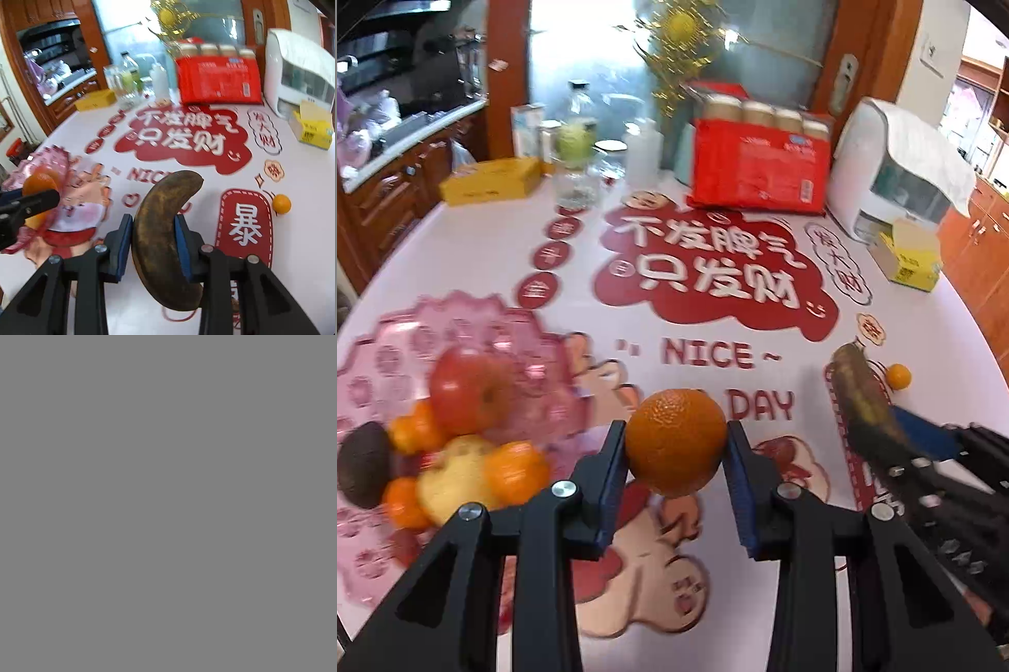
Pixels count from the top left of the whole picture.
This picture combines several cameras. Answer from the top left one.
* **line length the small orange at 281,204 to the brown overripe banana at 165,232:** 209 mm
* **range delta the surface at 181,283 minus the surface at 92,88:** -1447 mm
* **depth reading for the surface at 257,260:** 62 mm
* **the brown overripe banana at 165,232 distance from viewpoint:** 102 mm
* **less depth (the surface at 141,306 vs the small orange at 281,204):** the surface at 141,306
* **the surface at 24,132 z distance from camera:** 987 mm
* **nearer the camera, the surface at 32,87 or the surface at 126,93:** the surface at 126,93
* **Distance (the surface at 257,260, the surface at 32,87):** 1460 mm
